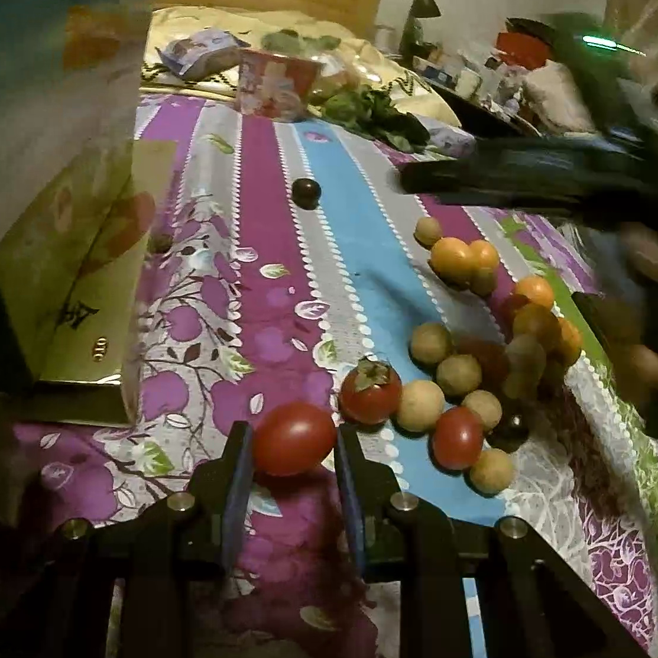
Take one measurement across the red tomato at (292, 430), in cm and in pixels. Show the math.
True size ≈ 2.5 cm
Edge pixels: (290, 402), (297, 476)
Size in the image = √((297 − 290)² + (476 − 402)²) = 74 px
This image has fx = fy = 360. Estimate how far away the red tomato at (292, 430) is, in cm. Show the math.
Depth = focal length × true size ÷ size in the image = 360 × 2.5 ÷ 74 = 12.2 cm
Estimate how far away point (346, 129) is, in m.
0.487
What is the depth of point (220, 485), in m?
0.083
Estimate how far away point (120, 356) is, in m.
0.117
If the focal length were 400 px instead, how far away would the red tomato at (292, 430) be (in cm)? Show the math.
Depth = focal length × true size ÷ size in the image = 400 × 2.5 ÷ 74 = 13.5 cm
